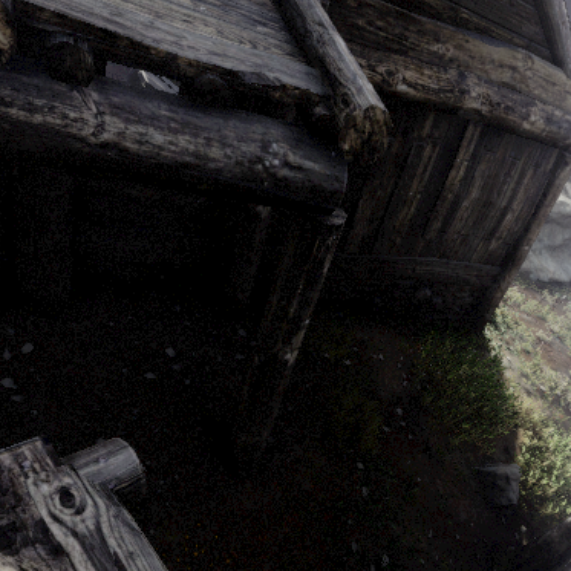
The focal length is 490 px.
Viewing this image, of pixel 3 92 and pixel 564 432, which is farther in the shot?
pixel 564 432

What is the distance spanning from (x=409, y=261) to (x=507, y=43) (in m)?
2.97

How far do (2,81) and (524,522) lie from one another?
7.77m

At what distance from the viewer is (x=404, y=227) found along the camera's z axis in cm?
711

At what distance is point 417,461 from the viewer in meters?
6.57

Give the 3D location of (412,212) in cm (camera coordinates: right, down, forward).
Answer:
(184, -99, 698)

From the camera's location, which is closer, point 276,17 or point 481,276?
point 276,17

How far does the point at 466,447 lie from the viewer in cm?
699

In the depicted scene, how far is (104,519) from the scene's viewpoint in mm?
1728

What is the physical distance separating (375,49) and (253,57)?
253 centimetres

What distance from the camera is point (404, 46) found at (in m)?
5.72

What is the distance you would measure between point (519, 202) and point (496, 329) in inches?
117

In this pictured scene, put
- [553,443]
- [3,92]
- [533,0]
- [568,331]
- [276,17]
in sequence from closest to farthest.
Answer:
[3,92]
[276,17]
[533,0]
[553,443]
[568,331]

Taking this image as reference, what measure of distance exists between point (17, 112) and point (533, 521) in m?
7.81

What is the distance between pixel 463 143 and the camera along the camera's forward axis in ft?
21.3

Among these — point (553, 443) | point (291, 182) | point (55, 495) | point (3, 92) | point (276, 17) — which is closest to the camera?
point (55, 495)

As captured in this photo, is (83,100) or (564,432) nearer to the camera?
(83,100)

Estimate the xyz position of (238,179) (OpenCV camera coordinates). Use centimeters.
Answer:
(-29, -68, 358)

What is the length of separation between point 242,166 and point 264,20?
4.96 ft

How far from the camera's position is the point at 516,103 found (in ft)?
20.9

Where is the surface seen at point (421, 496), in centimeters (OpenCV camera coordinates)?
(191, 295, 626)

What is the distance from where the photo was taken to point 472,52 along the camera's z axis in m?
5.93

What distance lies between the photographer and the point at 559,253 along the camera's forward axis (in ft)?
47.1
